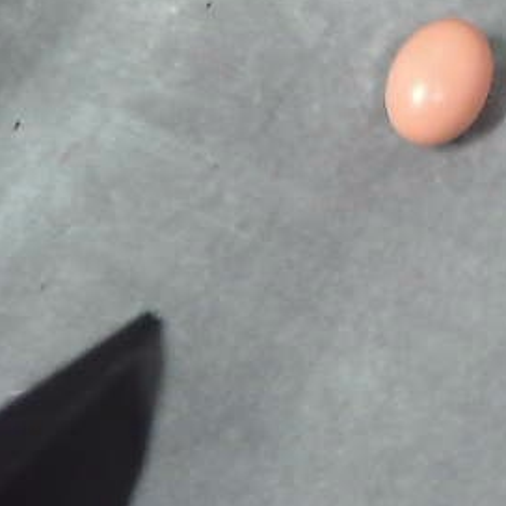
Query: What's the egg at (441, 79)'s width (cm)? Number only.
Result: 4
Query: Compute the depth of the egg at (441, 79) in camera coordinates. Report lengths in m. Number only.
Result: 0.34
